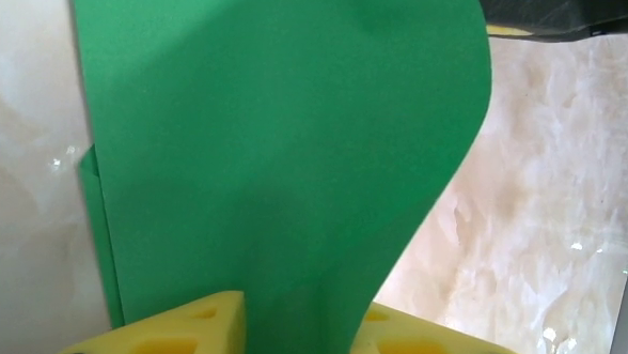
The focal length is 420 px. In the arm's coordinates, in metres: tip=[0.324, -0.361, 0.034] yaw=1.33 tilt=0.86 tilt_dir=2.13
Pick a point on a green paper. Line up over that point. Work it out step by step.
Green paper: pixel (287, 76)
Where the gripper would land: (288, 313)
Error right in the image: about -0.005 m
Error up in the image: about 0.052 m
Image right, in the arm's axes = (cos(yaw), sin(yaw)) = (cos(1.33), sin(1.33)) = (0.238, 0.971)
Image up, in the arm's axes = (-sin(yaw), cos(yaw)) = (-0.971, 0.238)
Move = error right * image right + error up * image up = -0.005 * (0.238, 0.971) + 0.052 * (-0.971, 0.238) = (-0.052, 0.008) m
Goal = tip + move = (0.324, -0.361) + (-0.052, 0.008) = (0.272, -0.353) m
Length of the move = sqrt((-0.052)^2 + 0.008^2) = 0.053 m
Already lined up (within 0.02 m)? 0.053 >= 0.02, so no
